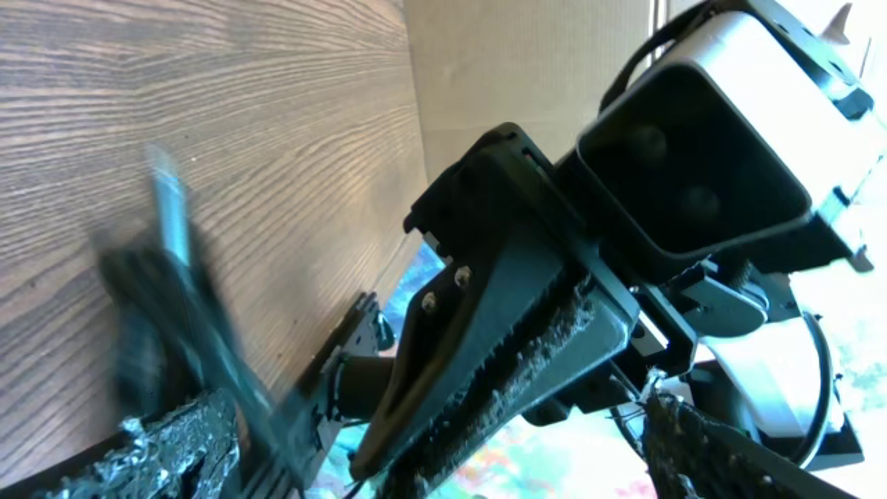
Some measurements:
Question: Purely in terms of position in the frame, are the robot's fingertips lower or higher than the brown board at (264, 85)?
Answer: Lower.

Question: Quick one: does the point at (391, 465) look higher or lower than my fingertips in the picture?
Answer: Lower.

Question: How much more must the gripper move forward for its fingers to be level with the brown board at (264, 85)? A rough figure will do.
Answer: 35 cm.

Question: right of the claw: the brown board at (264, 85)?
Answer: No.

